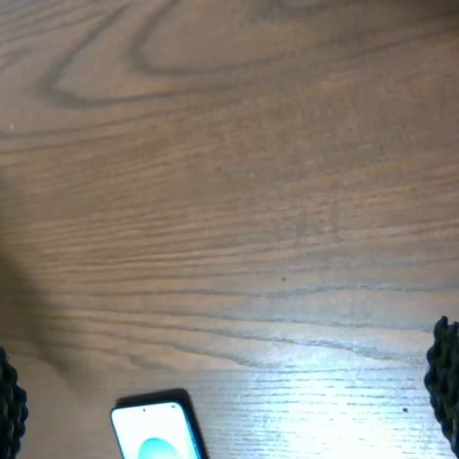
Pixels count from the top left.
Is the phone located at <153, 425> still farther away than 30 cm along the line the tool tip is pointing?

no

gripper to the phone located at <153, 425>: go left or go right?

left

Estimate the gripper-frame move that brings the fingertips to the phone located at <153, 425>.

4.6 cm to the left / 20.9 cm down / 16.2 cm forward

